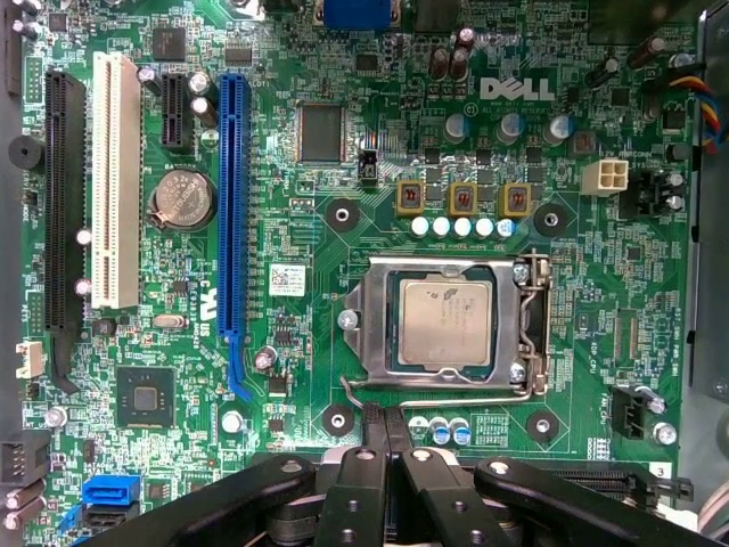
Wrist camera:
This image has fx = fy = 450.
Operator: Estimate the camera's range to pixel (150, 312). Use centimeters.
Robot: The camera is 16.6 cm from pixel (150, 312).
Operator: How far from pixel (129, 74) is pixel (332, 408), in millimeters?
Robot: 137 mm
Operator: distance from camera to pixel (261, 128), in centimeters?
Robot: 16.3 cm or so.
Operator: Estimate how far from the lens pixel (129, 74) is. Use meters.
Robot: Estimated at 0.153 m.
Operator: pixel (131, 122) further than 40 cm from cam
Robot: no
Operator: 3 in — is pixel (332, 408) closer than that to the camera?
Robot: no
